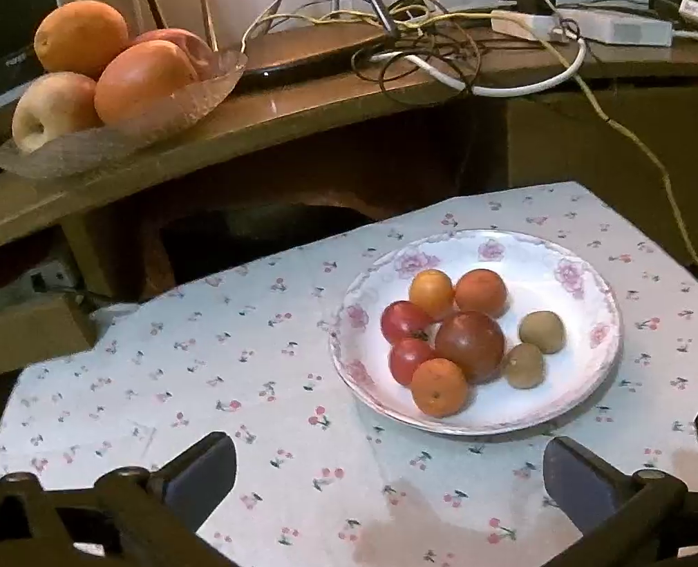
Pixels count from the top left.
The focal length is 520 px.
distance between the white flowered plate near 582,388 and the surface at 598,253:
17 cm
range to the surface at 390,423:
29 cm
